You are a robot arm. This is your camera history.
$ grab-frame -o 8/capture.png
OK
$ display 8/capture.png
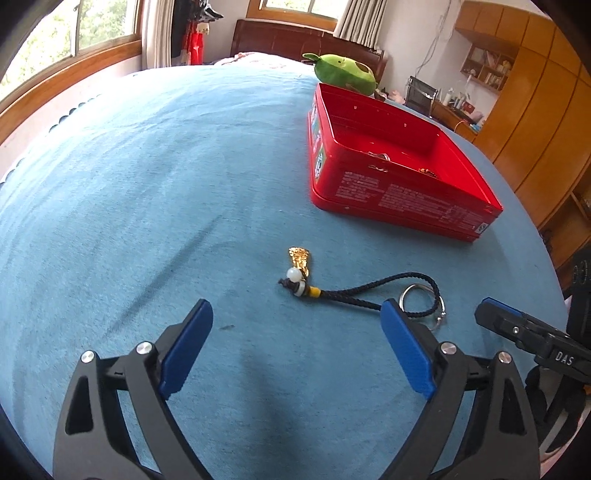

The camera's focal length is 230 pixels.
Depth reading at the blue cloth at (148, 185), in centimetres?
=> 18.3
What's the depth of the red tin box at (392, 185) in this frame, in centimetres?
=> 18.4
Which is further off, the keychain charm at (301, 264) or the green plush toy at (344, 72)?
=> green plush toy
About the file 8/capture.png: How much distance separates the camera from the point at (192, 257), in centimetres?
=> 15.3
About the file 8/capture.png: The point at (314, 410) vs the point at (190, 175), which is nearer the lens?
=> point at (314, 410)
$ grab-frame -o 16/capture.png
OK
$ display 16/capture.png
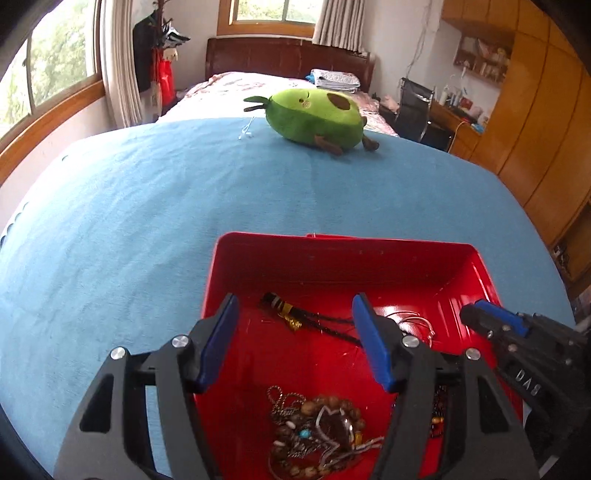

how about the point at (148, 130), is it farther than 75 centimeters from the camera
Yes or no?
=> No
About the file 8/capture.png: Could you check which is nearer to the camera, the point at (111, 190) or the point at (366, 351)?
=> point at (366, 351)
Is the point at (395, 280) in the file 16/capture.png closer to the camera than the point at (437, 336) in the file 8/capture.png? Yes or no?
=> No
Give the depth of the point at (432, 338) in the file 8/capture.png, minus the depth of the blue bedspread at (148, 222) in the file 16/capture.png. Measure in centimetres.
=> -15.7
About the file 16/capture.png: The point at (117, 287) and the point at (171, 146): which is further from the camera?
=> point at (171, 146)
